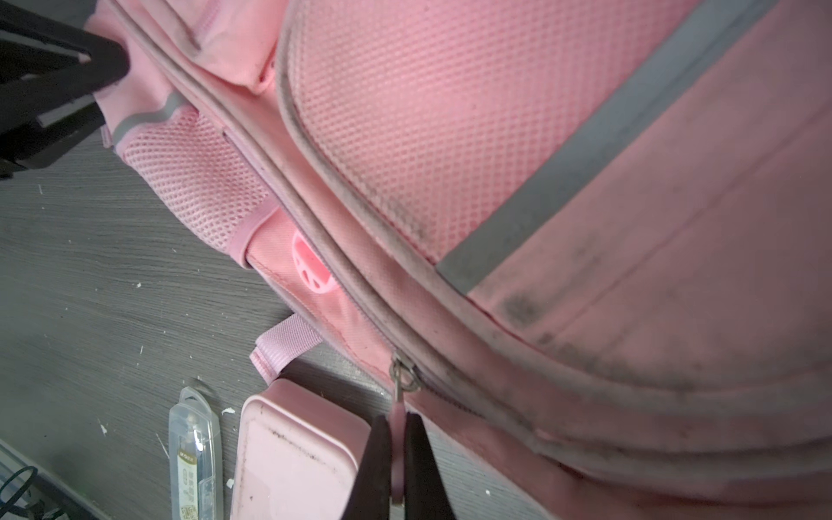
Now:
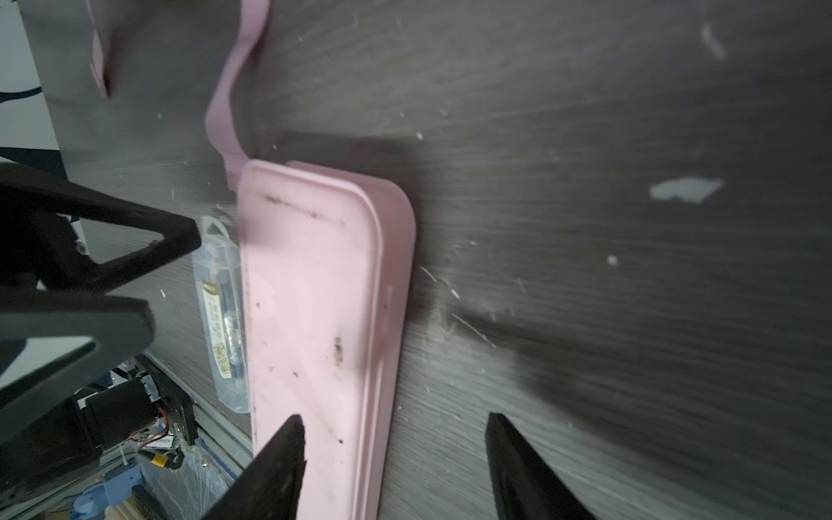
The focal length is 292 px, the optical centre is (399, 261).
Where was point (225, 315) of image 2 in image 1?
[200, 481]
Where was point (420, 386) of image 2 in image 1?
out of view
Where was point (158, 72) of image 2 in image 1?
[145, 254]
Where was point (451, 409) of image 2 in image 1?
out of view
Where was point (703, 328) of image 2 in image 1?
out of view
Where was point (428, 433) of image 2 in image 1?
out of view
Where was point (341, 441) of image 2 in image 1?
out of view
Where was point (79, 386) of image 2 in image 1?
moved
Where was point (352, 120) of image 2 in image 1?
[335, 367]
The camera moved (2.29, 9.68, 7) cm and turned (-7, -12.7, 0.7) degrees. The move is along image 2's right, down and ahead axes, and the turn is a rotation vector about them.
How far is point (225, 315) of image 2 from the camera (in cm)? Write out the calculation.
Same point in image 1: (200, 481)
Lens distortion: small, but non-square pixels can throw off triangulation
Estimated depth: about 20.4 cm
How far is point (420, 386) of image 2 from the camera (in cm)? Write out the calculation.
Same point in image 1: out of view, so can't triangulate
Estimated depth: about 13.7 cm
